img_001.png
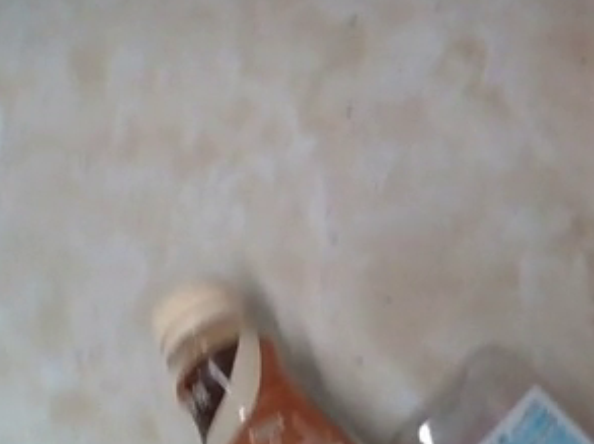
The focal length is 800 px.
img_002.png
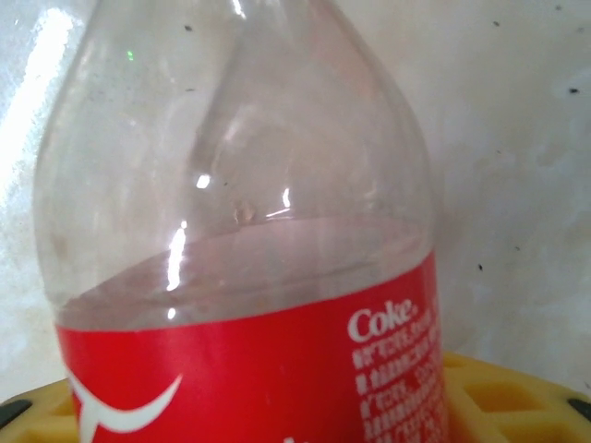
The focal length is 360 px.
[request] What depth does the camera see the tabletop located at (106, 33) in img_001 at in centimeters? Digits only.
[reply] 35.9
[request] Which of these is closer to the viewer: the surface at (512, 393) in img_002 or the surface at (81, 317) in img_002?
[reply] surface at (512, 393) in img_002
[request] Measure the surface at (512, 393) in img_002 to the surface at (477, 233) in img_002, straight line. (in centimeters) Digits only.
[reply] 5.4
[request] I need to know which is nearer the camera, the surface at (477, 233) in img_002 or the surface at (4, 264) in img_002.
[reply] surface at (4, 264) in img_002
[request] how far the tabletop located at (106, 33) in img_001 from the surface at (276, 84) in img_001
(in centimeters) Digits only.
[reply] 7.8
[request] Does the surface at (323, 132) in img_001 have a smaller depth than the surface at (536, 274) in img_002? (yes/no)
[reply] No
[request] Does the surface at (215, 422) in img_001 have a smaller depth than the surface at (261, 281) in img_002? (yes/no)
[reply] No
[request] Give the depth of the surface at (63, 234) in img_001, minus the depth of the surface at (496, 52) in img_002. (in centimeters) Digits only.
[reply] 21.9
